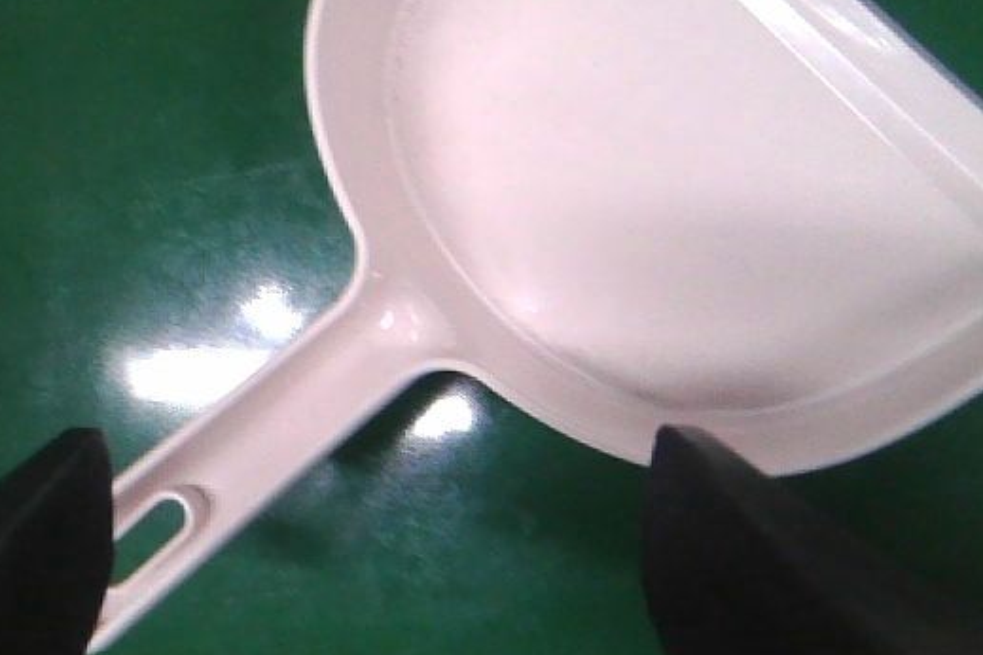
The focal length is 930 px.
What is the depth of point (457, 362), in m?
0.246
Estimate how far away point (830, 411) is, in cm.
27.3
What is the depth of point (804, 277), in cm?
28.9
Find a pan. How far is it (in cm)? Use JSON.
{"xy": [652, 182], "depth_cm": 30.2}
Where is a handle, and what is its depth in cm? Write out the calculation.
Location: (224, 466)
Edge pixels: (207, 415), (275, 495)
Apparent span = sqrt((275 - 207)^2 + (495 - 415)^2) = 105 px
Physical span: about 2.7 cm
Distance = focal length * physical span / apparent span = 930 * 2.7 / 105 = 23.9 cm
